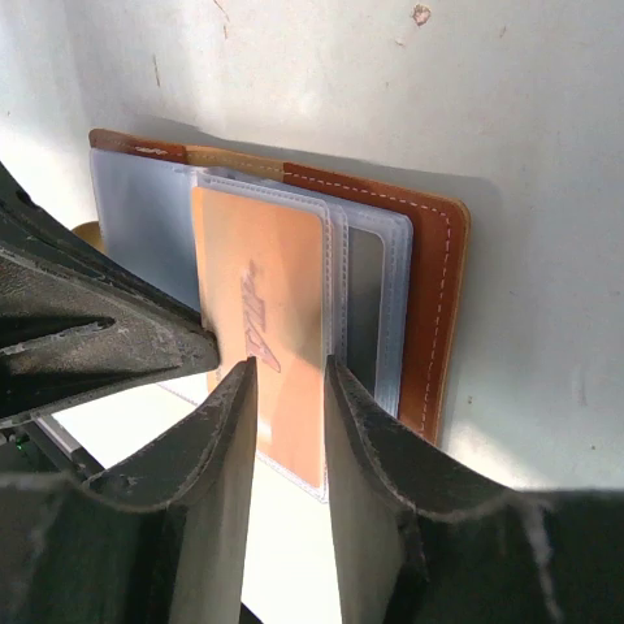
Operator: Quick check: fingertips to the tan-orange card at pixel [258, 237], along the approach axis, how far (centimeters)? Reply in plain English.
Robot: The axial distance from the jaws to the tan-orange card at pixel [258, 237] is 3.4 cm.
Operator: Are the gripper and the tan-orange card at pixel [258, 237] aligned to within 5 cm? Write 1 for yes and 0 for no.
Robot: 1
